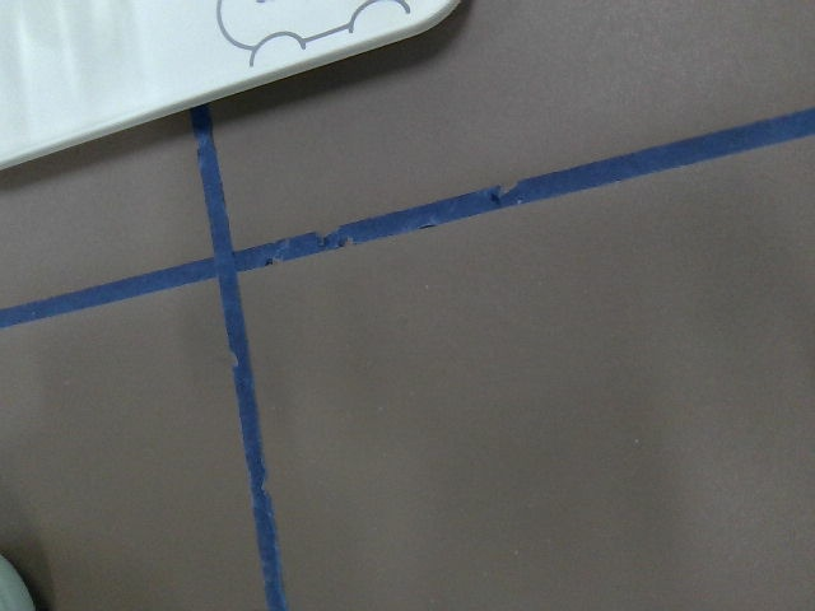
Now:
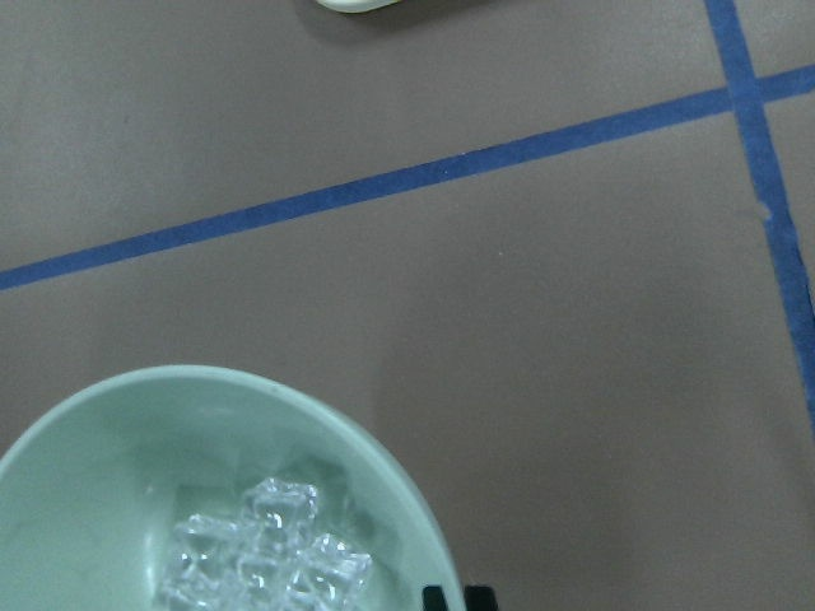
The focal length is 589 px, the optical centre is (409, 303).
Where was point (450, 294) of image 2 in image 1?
[35, 412]
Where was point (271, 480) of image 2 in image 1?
out of view
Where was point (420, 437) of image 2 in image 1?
[15, 523]
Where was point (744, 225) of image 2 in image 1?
[220, 370]
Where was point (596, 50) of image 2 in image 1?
[132, 220]
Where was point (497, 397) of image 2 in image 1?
[63, 495]
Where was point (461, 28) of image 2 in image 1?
[46, 194]
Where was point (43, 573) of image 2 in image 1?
out of view
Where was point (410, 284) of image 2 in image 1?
[10, 402]
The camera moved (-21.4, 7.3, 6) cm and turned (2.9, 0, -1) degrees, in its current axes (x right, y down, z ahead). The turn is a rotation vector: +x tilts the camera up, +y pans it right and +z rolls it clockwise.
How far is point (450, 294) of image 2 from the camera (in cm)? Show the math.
Match in image 1: (35, 412)
Lens distortion: small
With the camera's turn undone = (35, 412) rotated by (-2.9, 0, 1) degrees = (29, 437)
Shift in x = 29 - 450 = -421 px
Pixels from centre = 29 - 409 = -380 px
Depth = (focal length × move right - pixels from centre × move ahead) / shift = (589 × (-21.4) - (-380) × 6) / (-421) = (-12604.6 - (-2280)) / (-421) = -10324.6 / (-421) = 24.5 cm
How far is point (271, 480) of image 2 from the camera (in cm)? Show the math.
Match in image 1: out of view, so can't triangulate
Depth ≈ 20.0 cm
